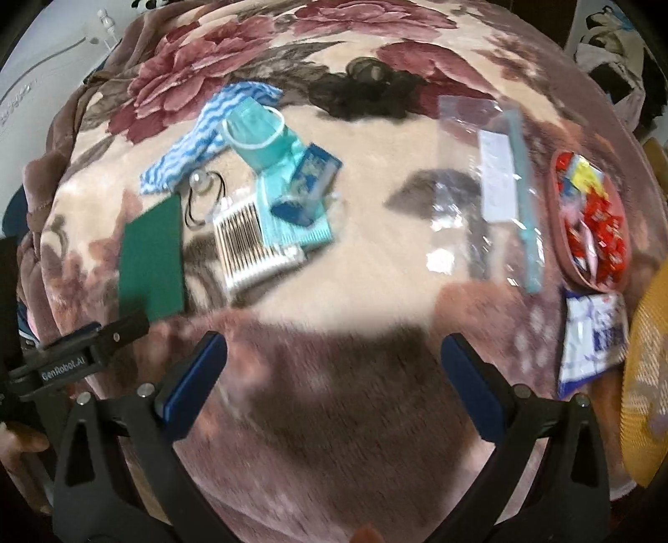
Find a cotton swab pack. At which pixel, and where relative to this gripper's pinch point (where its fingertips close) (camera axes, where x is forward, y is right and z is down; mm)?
(251, 247), offset (71, -65, -52)

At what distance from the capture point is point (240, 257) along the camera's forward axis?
200 millimetres

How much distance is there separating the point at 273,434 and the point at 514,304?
197 millimetres

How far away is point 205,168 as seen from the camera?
24.2 cm

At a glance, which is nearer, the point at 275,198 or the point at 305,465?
the point at 305,465

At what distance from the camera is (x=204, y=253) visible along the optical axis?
0.739 feet

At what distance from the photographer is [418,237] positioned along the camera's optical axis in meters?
0.182

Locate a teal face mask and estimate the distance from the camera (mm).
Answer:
(257, 134), 190 mm

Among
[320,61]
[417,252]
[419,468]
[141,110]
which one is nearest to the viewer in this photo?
[419,468]

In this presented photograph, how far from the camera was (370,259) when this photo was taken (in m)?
0.188

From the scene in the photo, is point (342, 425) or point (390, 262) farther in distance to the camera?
point (390, 262)

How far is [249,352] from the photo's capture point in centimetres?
18.7

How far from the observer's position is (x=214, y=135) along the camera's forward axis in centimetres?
22.8

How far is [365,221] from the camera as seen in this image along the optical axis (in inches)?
7.79

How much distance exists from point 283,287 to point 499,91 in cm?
36.9

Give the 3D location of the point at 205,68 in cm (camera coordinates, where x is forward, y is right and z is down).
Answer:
(41.7, -29.4, -46.6)

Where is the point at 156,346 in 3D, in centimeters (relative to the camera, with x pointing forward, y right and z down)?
(18.9, -16.0, 7.4)

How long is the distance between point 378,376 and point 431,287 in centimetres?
7.0

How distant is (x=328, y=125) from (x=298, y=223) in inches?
4.77
